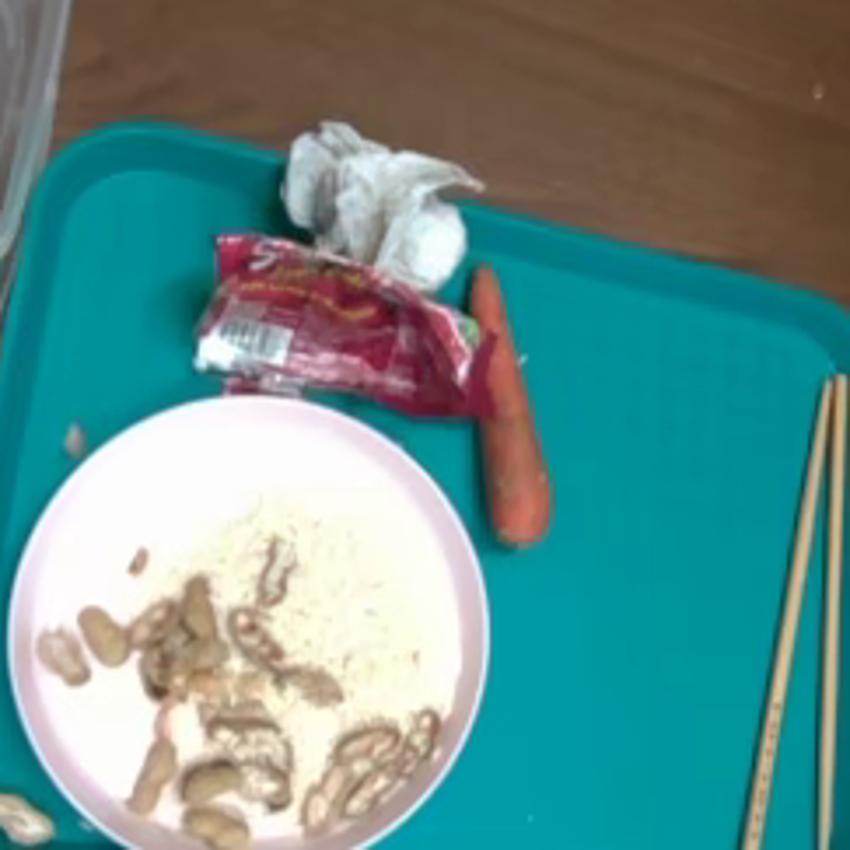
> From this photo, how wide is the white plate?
186 mm
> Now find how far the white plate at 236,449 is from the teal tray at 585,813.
218 mm
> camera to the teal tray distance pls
498 mm
